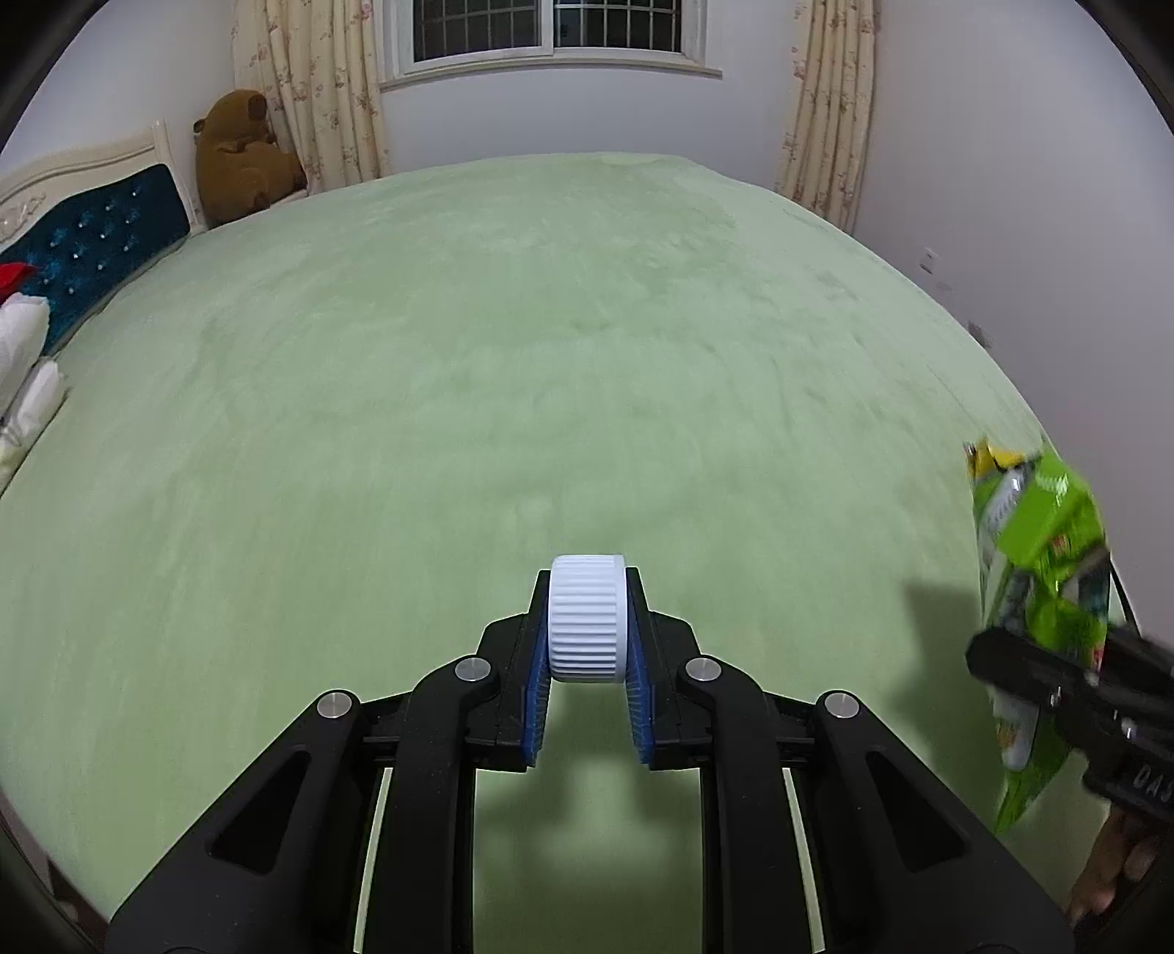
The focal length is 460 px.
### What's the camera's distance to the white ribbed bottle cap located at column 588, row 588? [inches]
3.9

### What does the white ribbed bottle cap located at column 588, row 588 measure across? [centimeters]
1.7

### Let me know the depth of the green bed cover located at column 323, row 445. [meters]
0.263

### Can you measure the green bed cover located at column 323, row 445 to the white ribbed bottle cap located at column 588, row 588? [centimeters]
24.4

